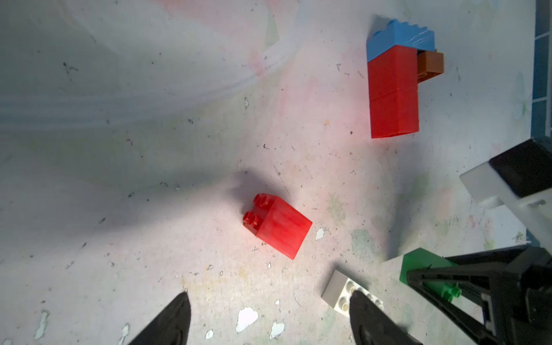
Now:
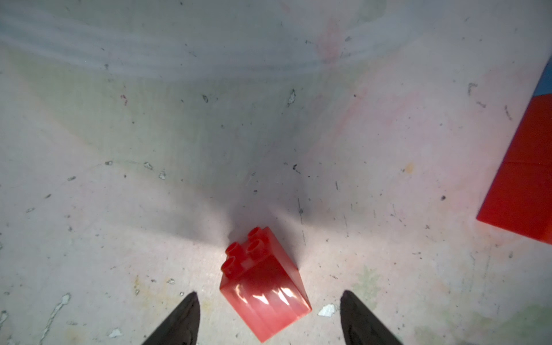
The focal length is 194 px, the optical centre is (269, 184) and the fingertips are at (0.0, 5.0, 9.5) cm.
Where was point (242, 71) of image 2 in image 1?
[209, 95]
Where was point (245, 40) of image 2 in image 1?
[204, 75]
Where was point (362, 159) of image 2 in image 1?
[301, 126]
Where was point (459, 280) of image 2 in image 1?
[379, 177]
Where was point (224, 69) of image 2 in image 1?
[196, 97]
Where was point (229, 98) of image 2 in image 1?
[206, 115]
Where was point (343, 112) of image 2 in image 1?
[280, 101]
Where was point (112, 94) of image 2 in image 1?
[118, 140]
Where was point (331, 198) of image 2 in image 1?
[293, 157]
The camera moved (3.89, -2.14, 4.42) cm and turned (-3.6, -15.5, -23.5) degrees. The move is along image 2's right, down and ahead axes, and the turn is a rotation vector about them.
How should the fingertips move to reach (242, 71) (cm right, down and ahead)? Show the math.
In image 1: (209, 95)
Lens distortion: small, but non-square pixels can throw off triangulation
Depth by eye ≈ 10.3 cm
Right of the camera ≈ -1.4 cm
Down from the camera ≈ -5.6 cm
Offset = (right, down, depth) − fingertips = (-1.4, -5.6, 10.3) − (0.0, 5.0, 9.5) = (-1.4, -10.6, 0.8) cm
Between the fingers? no
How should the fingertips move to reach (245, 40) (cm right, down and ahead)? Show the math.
In image 1: (204, 75)
Lens distortion: small
Without the rotation = (204, 75) rotated by (3.6, 15.5, 23.5) degrees = (307, 54)
Parallax in x = 307 − 245 = 62 px
Pixels from centre = 307 − 269 = 38 px
Depth = (focal length × move right − pixels from centre × move ahead) / parallax = (194 × 3.89 − 38 × 4.42) / 62 = (754.66 − 167.96) / 62 = 586.7 / 62 = 9.5 cm
Right of the camera ≈ -1.2 cm
Down from the camera ≈ -6.6 cm
Offset = (right, down, depth) − fingertips = (-1.2, -6.6, 9.5) − (0.0, 5.0, 9.5) = (-1.2, -11.6, 0.0) cm
Between the fingers? no
